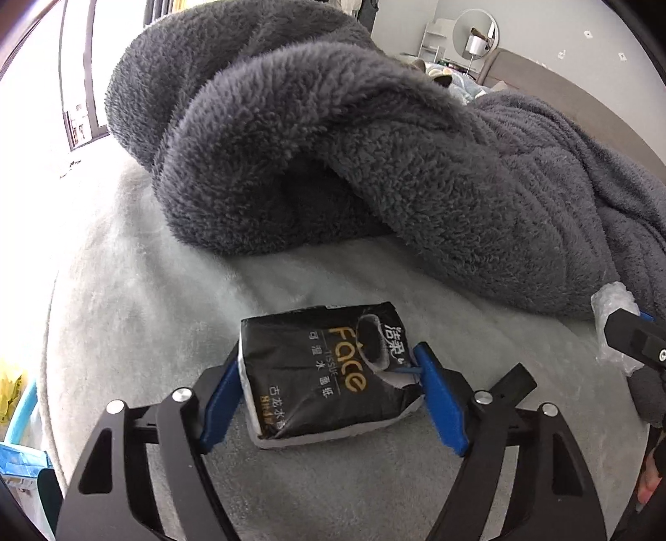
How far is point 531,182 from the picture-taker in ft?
0.514

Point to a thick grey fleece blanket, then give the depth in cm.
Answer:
(355, 145), 9.1 cm

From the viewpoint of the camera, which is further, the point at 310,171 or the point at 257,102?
the point at 310,171

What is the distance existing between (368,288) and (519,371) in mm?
107

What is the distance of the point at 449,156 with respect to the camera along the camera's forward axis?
0.096 metres

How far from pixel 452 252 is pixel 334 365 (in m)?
0.082

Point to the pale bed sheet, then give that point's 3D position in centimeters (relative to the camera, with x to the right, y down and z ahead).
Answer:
[145, 301], at (-9.8, 1.5, 10.8)

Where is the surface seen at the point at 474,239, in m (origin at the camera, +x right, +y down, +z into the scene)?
(0.071, -0.016, 0.115)

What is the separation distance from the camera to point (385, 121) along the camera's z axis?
0.282 feet

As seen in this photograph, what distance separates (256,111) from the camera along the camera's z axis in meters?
0.078

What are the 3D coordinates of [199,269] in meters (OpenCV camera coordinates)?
(-0.074, -0.001, 0.129)

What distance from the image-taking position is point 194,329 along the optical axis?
4.16 inches

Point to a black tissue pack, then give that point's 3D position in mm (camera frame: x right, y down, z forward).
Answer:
(321, 371), at (-4, 38, 92)

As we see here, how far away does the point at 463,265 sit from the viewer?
130mm

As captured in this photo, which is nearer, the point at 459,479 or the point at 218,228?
the point at 459,479

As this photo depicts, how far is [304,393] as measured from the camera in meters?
0.086

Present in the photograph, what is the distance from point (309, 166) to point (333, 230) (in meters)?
0.058

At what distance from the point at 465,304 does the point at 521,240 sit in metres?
0.058

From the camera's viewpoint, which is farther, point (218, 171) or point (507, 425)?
point (218, 171)

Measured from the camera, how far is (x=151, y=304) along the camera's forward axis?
0.355 ft
